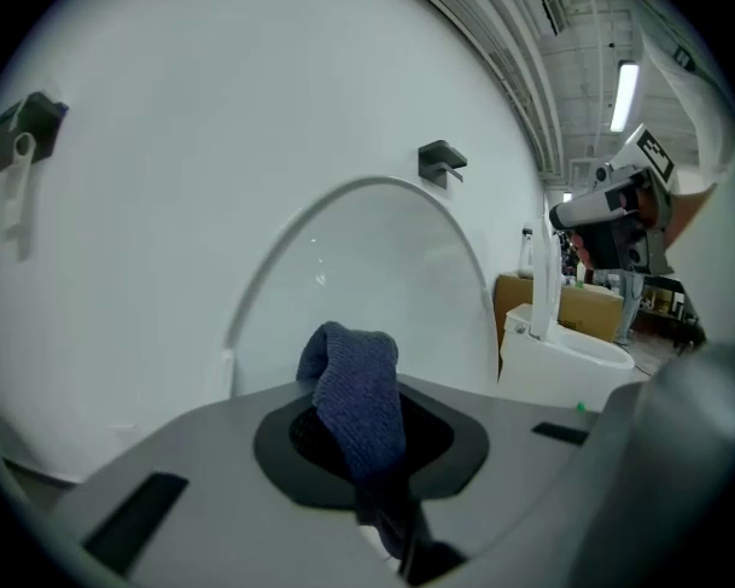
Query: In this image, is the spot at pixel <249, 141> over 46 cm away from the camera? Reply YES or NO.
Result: NO
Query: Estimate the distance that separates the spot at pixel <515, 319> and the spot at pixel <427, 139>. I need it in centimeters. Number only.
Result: 84.8
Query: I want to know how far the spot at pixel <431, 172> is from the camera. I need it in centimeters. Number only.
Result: 52.5
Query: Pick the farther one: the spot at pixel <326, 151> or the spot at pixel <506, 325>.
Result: spot at pixel <506, 325>
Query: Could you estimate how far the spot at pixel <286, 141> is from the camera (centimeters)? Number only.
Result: 28.4
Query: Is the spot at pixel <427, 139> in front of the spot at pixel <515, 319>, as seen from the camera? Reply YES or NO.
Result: YES
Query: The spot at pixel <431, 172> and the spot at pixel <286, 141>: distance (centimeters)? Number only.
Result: 46.2
